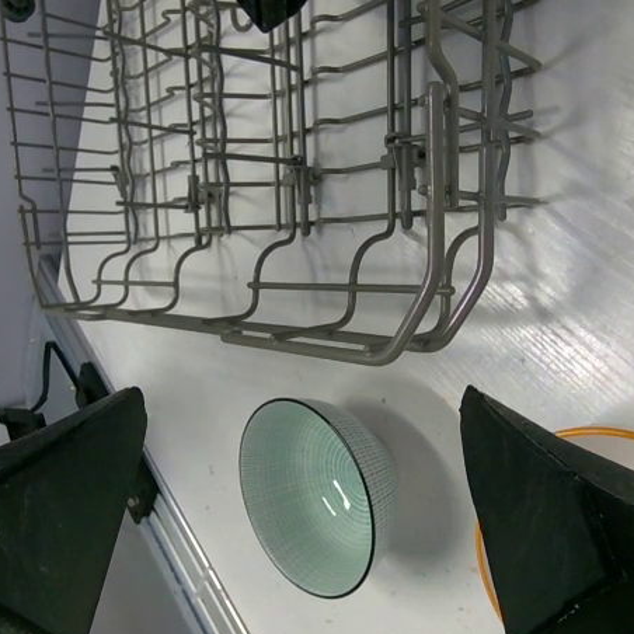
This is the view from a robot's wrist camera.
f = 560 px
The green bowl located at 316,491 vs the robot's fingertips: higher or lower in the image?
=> The green bowl located at 316,491 is lower in the image.
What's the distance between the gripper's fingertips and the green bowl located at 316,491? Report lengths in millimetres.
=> Estimated at 223 millimetres.
